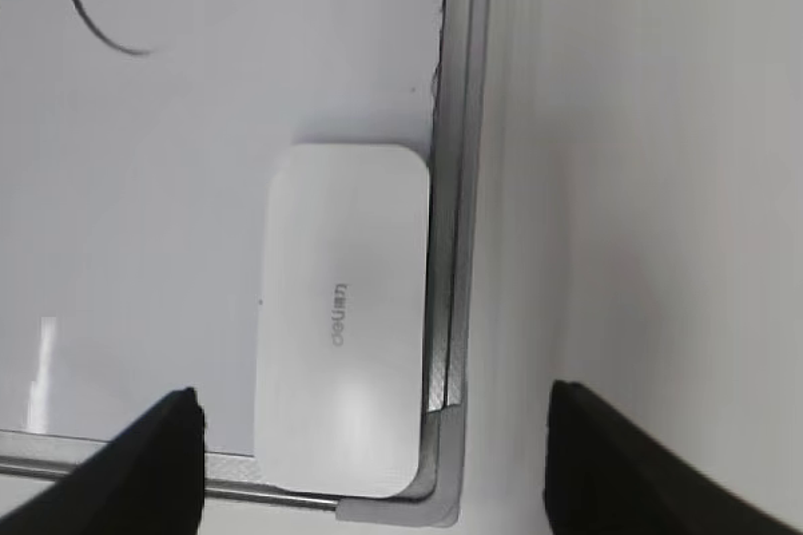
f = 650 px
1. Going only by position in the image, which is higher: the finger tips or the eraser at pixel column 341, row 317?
The eraser at pixel column 341, row 317.
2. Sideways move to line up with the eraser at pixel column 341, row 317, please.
9 millimeters to the left.
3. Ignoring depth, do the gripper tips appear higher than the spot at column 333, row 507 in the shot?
Yes.
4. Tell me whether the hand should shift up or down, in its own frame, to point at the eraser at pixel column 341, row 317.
Down.
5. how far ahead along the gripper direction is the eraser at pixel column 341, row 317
Around 117 millimeters.
